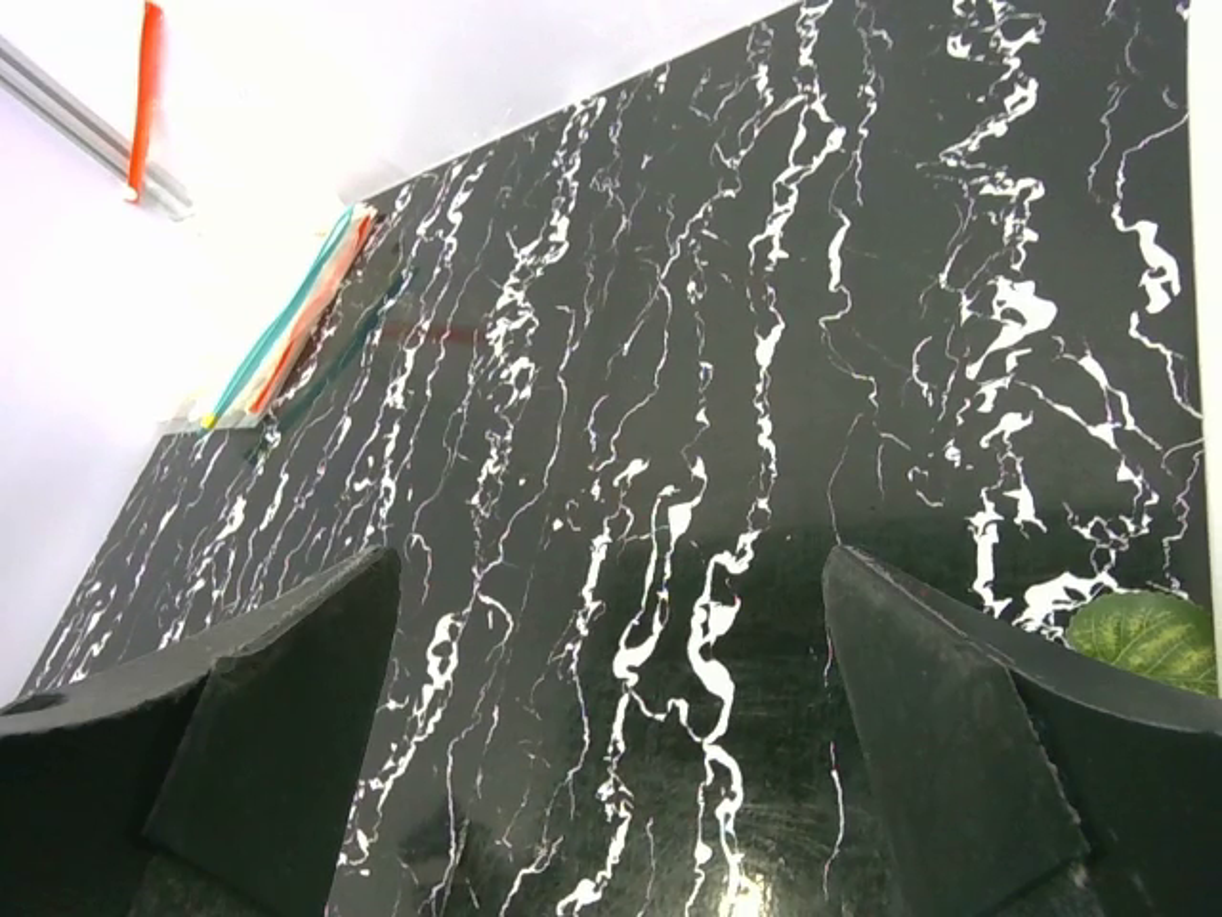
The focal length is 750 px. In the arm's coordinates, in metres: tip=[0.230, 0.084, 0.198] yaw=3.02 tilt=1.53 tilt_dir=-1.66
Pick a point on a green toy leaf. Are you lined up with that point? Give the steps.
Green toy leaf: pixel (1156, 635)
Spot straight below the gripper: (878, 777)
Gap right in the image ≈ 0.100 m
Gap up in the image ≈ 0.027 m
Image right, in the arm's axes = (cos(yaw), sin(yaw)) = (cos(3.02), sin(3.02)) = (-0.993, 0.121)
Image up, in the arm's axes = (-sin(yaw), cos(yaw)) = (-0.121, -0.993)
Move = gap right × image right + gap up × image up = 0.100 × (-0.993, 0.121) + 0.027 × (-0.121, -0.993) = (-0.103, -0.015) m
Goal = tip + move = (0.230, 0.084) + (-0.103, -0.015) = (0.127, 0.069) m
Distance to move = √((-0.103)² + (-0.015)²) = 0.104 m
Lined up (within 0.02 m)? 0.104 ≥ 0.02, so no
